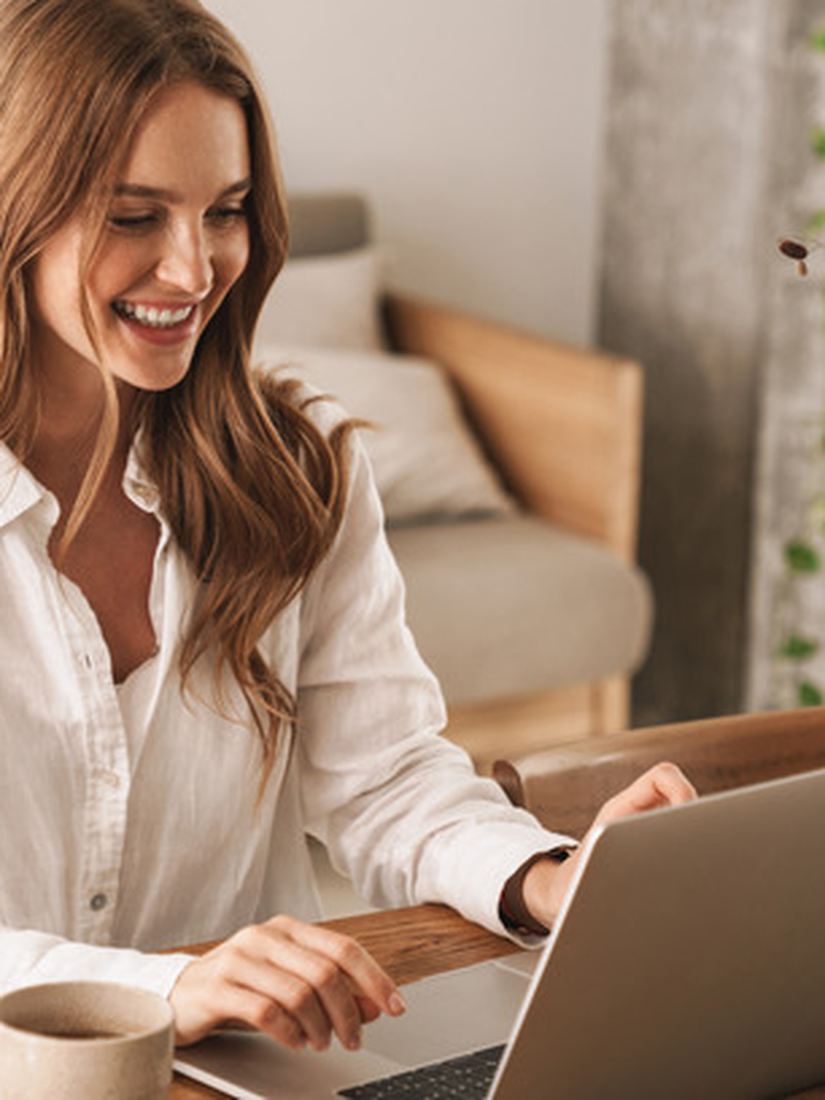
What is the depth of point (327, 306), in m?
3.824
